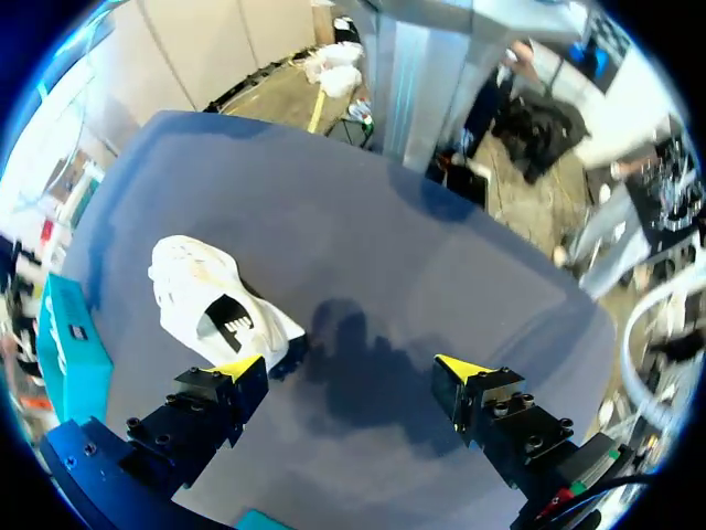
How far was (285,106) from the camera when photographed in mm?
1501

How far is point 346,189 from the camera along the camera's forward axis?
14.03 inches

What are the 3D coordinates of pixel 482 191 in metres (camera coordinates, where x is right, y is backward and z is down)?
(0.552, -0.827, -0.331)

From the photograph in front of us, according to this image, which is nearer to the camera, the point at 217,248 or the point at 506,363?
the point at 506,363

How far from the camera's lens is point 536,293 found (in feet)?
0.994

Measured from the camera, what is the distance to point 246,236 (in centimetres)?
33.7

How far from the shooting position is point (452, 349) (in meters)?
0.286

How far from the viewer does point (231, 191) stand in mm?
363

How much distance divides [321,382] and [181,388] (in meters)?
0.241

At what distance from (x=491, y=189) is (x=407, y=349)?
1.427 metres

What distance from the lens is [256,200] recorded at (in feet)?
1.165

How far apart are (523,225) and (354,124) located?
46.79 inches

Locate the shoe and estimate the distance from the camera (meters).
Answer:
(204, 297), 0.211 meters

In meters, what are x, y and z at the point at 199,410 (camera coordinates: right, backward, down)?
(-0.049, -0.054, 0.045)

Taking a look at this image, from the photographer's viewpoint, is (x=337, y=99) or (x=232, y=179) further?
(x=337, y=99)

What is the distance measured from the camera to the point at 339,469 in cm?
23.8

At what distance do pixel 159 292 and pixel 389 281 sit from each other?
1.028ft

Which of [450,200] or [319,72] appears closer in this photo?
[450,200]
